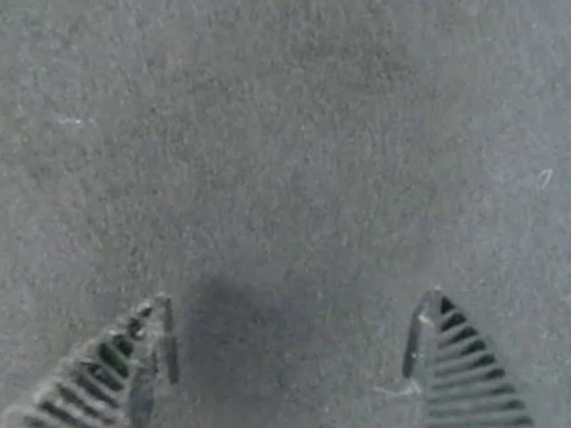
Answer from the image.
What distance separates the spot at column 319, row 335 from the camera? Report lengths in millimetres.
About 137 millimetres
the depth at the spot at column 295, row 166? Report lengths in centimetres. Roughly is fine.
About 13 centimetres
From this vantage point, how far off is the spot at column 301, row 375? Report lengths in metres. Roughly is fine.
About 0.14 metres
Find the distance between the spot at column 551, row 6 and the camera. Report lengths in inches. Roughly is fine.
About 6 inches
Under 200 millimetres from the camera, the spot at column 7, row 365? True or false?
True
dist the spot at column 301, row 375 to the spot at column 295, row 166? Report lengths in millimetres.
About 46 millimetres
